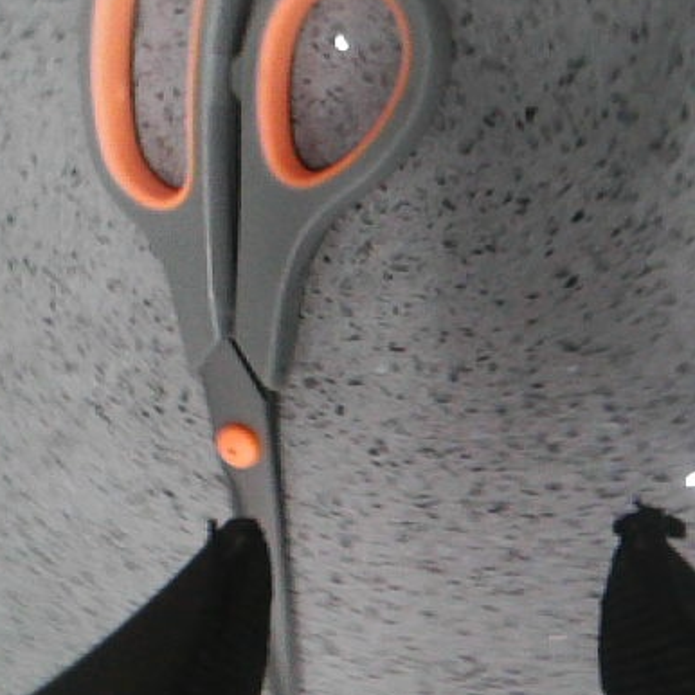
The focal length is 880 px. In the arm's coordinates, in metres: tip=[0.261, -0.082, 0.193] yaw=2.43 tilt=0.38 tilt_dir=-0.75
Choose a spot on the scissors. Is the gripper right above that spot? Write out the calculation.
Scissors: pixel (234, 231)
Where the gripper would land: (565, 390)
Error right in the picture ≈ -0.073 m
Error up in the picture ≈ 0.027 m
Picture right, in the arm's axes = (cos(yaw), sin(yaw)) = (cos(2.43), sin(2.43)) = (-0.757, 0.653)
Picture up, in the arm's axes = (-sin(yaw), cos(yaw)) = (-0.653, -0.757)
Move = error right * picture right + error up * picture up = -0.073 * (-0.757, 0.653) + 0.027 * (-0.653, -0.757) = (0.038, -0.068) m
Target = tip + move = (0.261, -0.082) + (0.038, -0.068) = (0.299, -0.150) m
Length of the move = sqrt(0.038^2 + (-0.068)^2) = 0.078 m
Lined up (within 0.02 m)? 0.078 >= 0.02, so no
